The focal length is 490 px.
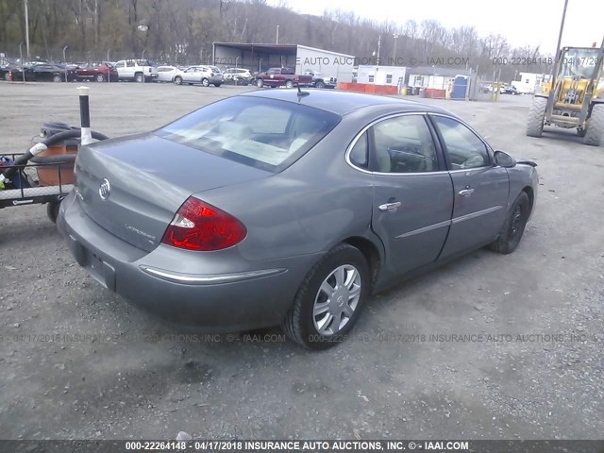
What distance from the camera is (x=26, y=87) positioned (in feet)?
88.1

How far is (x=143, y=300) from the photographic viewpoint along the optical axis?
2607mm

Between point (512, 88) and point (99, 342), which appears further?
point (512, 88)

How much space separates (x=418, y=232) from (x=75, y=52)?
72968 mm

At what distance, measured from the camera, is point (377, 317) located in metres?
3.71

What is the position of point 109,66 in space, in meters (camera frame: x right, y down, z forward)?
(-15.60, -12.93, 39.62)

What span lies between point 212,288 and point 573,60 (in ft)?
56.0

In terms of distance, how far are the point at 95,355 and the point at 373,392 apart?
1.69 metres

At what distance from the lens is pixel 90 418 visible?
2.49m

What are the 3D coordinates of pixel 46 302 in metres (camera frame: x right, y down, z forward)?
(-1.85, 0.55, 3.54)

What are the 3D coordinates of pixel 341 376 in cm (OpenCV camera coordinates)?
(24, 91, 298)

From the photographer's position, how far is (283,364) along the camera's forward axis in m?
3.05

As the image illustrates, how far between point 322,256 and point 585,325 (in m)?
2.41

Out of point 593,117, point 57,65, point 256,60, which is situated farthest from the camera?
point 256,60

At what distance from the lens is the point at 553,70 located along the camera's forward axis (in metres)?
15.6

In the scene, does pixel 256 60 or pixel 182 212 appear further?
pixel 256 60

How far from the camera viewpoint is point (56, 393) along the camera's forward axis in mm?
2643

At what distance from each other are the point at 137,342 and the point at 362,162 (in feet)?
6.13

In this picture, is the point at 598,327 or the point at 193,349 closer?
the point at 193,349

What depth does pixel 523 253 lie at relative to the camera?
5.35 m

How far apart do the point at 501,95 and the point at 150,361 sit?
67.3 meters

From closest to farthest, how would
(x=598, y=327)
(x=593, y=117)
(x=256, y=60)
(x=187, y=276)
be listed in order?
(x=187, y=276), (x=598, y=327), (x=593, y=117), (x=256, y=60)

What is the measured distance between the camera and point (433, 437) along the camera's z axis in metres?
2.56
